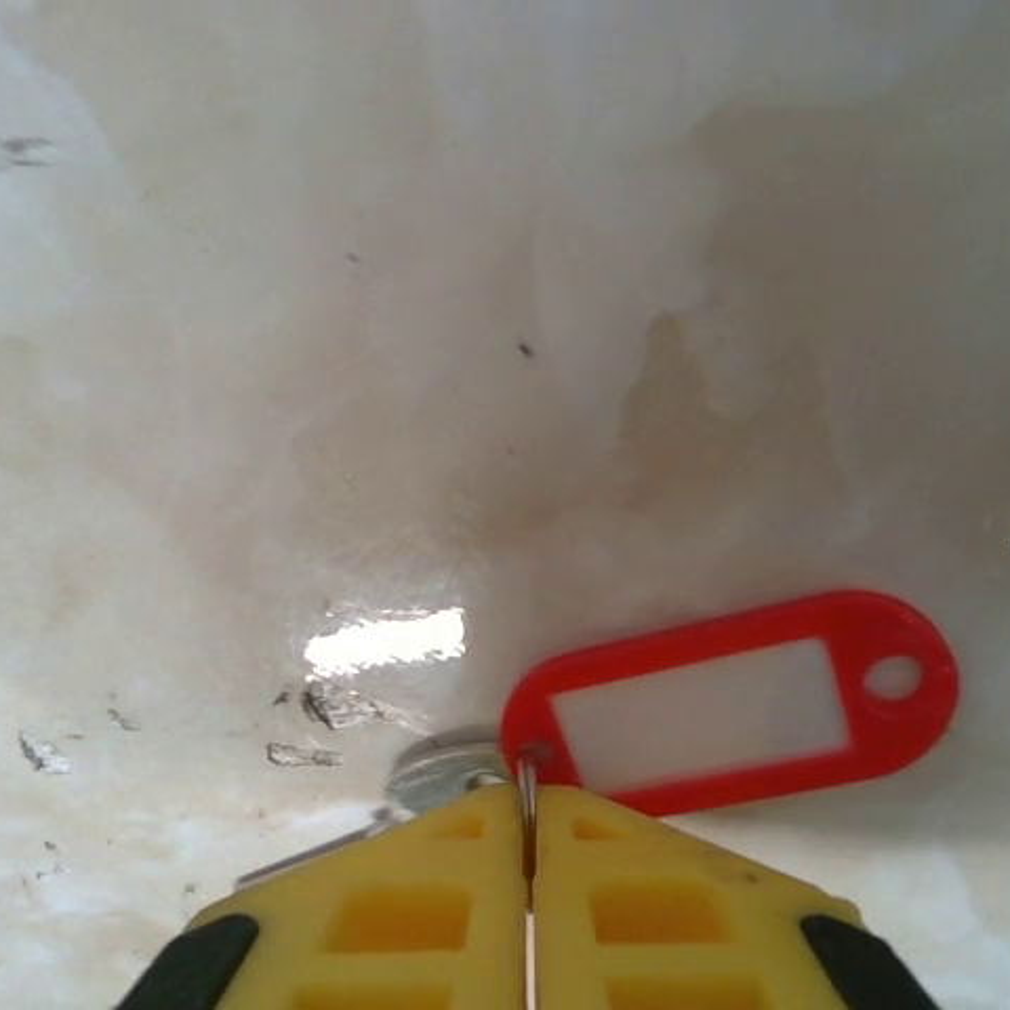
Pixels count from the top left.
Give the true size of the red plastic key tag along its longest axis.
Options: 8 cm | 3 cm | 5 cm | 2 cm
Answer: 5 cm
